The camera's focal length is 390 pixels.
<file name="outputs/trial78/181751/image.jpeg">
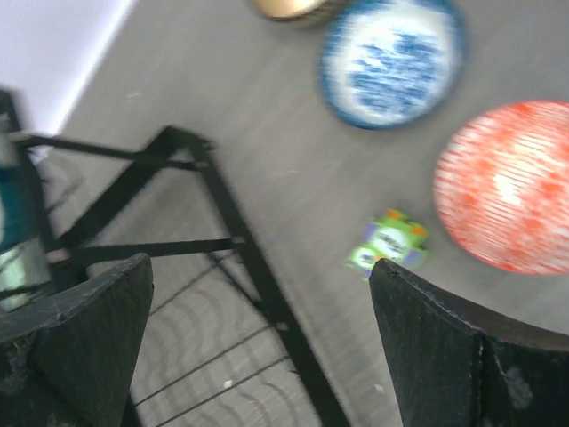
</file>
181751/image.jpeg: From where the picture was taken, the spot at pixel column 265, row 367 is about 15.9 in away.
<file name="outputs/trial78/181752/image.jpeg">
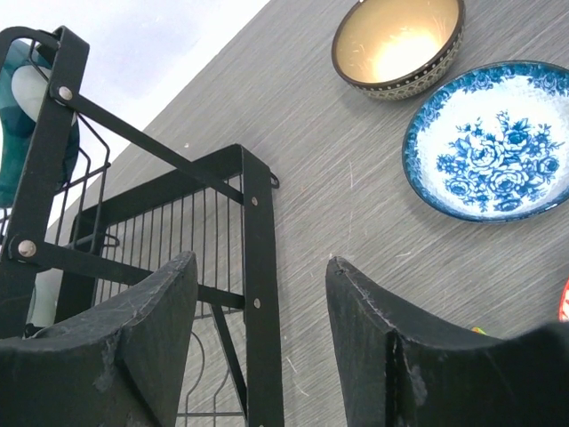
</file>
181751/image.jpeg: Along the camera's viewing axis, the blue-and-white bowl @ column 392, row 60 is 13.9 in out.
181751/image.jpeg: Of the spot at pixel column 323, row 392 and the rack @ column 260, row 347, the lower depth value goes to the spot at pixel column 323, row 392.
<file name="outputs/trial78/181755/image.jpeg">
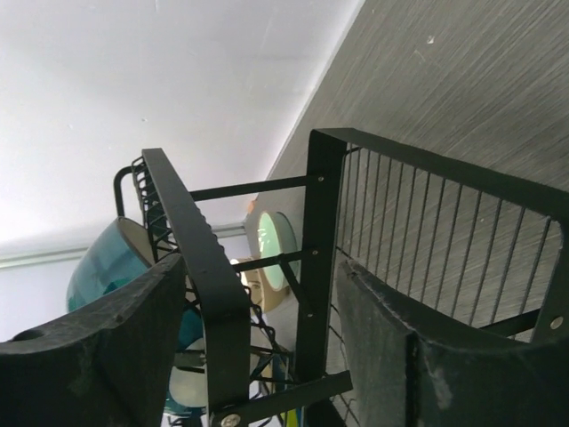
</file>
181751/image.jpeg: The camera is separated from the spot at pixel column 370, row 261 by 14.0 in.
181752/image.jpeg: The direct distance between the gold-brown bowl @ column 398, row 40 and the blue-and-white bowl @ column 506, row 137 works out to 5.5 in.
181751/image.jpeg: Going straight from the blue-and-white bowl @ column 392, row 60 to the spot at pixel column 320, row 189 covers 5.4 in.
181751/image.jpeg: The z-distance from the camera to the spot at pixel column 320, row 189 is 15.8 in.
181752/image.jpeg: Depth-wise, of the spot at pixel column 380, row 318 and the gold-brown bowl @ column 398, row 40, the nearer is the spot at pixel column 380, row 318.
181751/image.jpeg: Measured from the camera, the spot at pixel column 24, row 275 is 9.1 in away.
